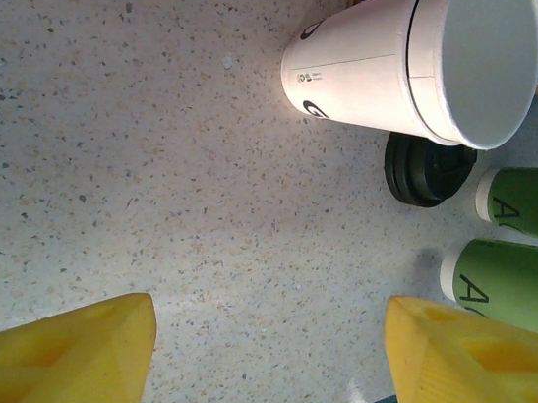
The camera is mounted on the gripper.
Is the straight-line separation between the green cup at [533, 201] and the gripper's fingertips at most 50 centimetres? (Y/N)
Y

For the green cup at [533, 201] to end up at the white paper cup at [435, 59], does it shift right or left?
left

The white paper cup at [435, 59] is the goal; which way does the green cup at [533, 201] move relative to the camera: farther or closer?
closer

